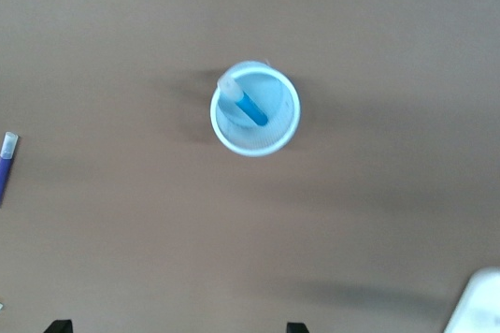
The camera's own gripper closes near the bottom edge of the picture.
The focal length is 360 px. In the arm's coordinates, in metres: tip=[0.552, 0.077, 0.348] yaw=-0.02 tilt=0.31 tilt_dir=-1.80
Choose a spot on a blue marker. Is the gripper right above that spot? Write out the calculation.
Blue marker: pixel (4, 165)
Spot straight below the gripper: (212, 138)
Offset right in the picture ≈ -0.292 m
Offset up in the picture ≈ -0.036 m
Picture right, in the arm's axes = (cos(yaw), sin(yaw)) = (cos(-0.02), sin(-0.02)) = (1.000, -0.020)
Picture up, in the arm's axes = (-sin(yaw), cos(yaw)) = (0.020, 1.000)
Move = offset right × picture right + offset up × picture up = -0.292 × (1.000, -0.020) + (-0.036) × (0.020, 1.000) = (-0.293, -0.030) m
Goal = tip + move = (0.552, 0.077) + (-0.293, -0.030) = (0.259, 0.047) m
Length of the move = √((-0.293)² + (-0.030)²) = 0.295 m
Lined up (within 0.02 m)? 0.295 ≥ 0.02, so no
